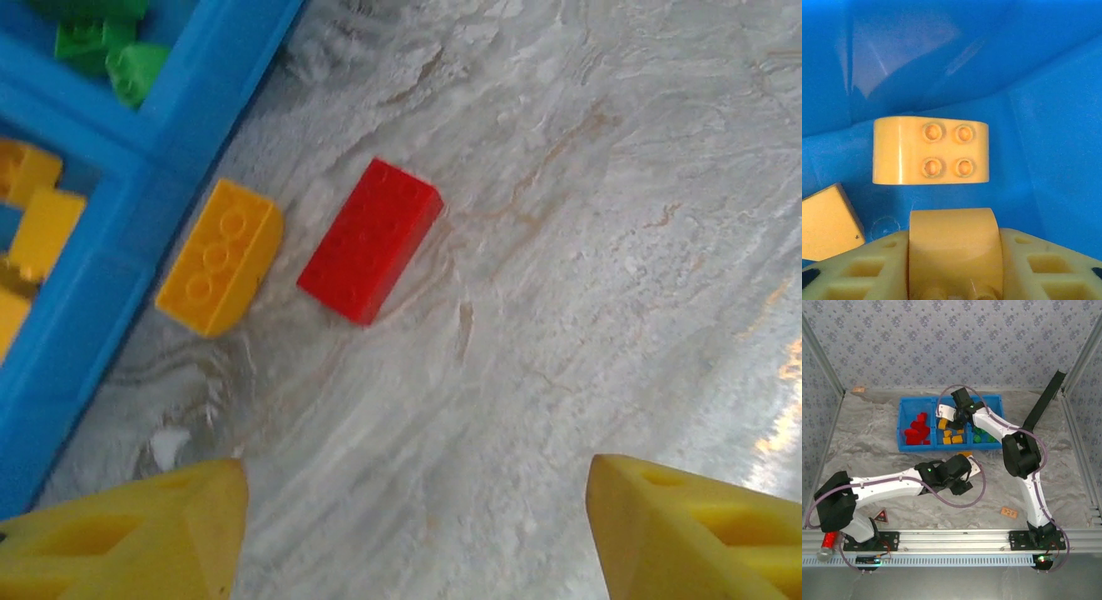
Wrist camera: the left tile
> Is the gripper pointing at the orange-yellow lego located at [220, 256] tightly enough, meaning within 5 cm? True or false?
false
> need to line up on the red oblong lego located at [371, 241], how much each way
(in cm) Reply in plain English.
Pointing the fingers straight at the red oblong lego located at [371, 241] calls for a shift of 1.7 cm to the left and 0.8 cm up.
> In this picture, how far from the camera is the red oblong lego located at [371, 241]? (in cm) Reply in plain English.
Along the camera's viewing axis, the red oblong lego located at [371, 241] is 19.9 cm out.
